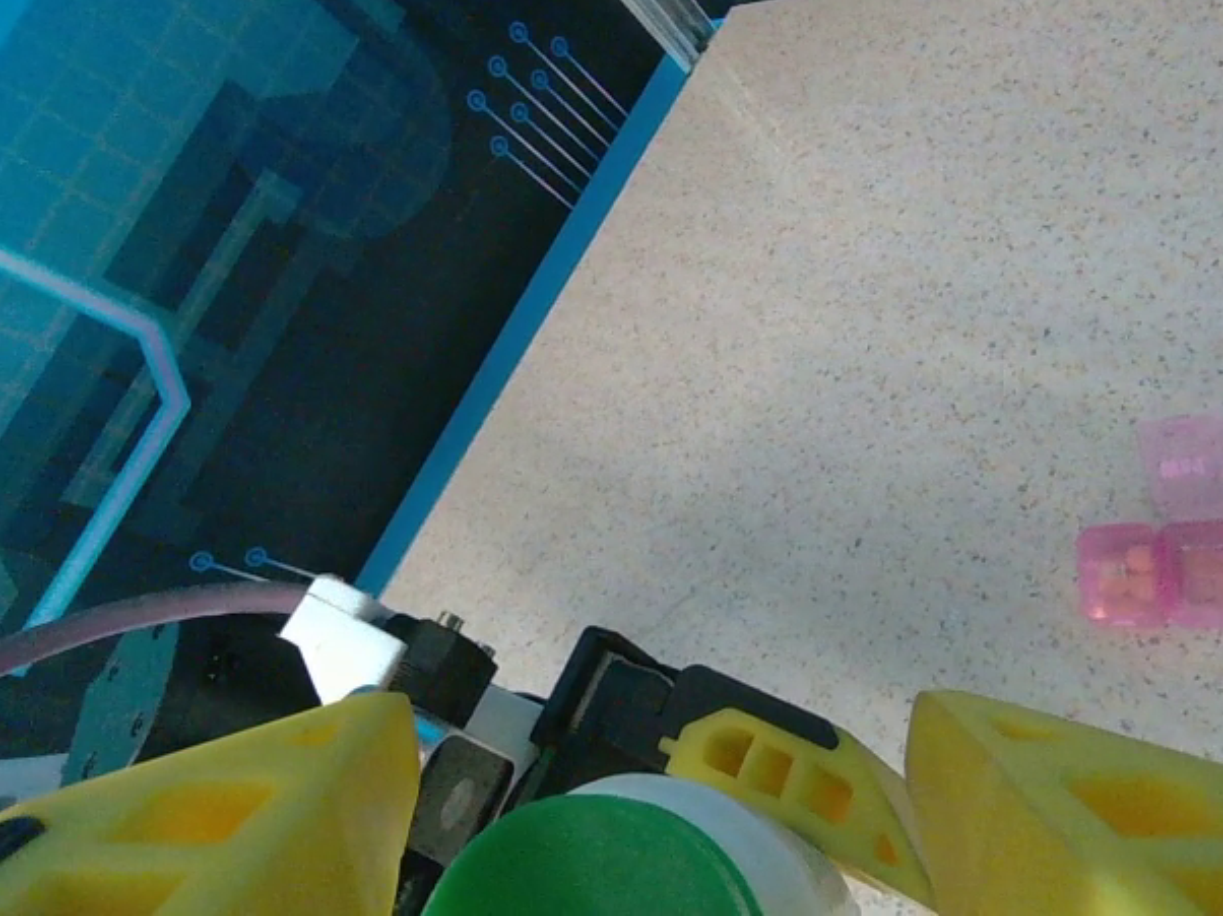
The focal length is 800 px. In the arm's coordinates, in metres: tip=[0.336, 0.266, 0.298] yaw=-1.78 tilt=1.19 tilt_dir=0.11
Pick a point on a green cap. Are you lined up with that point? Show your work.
Green cap: pixel (586, 866)
Where the gripper would land if lowered vertically: (1170, 902)
Gap right in the image ~ -0.007 m
Gap up in the image ~ -0.014 m (measured parallel to the ground, though from here the point appears above the landing spot)
Image right, in the arm's axes = (cos(yaw), sin(yaw)) = (cos(-1.78), sin(-1.78)) = (-0.208, -0.978)
Image up, in the arm's axes = (-sin(yaw), cos(yaw)) = (0.978, -0.208)
Move = gap right * image right + gap up * image up = -0.007 * (-0.208, -0.978) + (-0.014) * (0.978, -0.208) = (-0.012, 0.010) m
Goal = tip + move = (0.336, 0.266) + (-0.012, 0.010) = (0.324, 0.276) m
Distance to move = sqrt((-0.012)**2 + 0.010**2) = 0.016 m
Lined up (within 0.02 m)? 0.016 < 0.02, so yes
